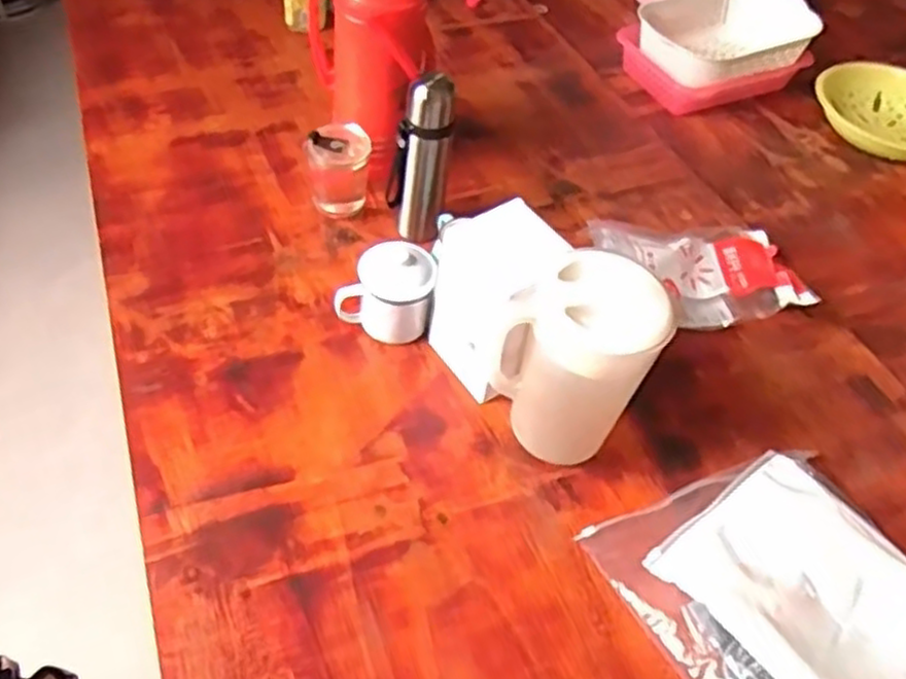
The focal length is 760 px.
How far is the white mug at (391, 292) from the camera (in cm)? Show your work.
Edges: (387, 240), (387, 344)
Actual size: about 12.8 cm
Size in pixels = 344 - 240 = 104 px
Depth = focal length * actual size / size in pixels = 760 * 12.8 / 104 = 93.5 cm
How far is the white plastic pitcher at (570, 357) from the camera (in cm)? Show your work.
Edges: (637, 263), (519, 444)
Actual size: about 22.4 cm
Size in pixels = sqrt((637 - 519)^2 + (444 - 263)^2) = 216 px
Depth = focal length * actual size / size in pixels = 760 * 22.4 / 216 = 78.8 cm
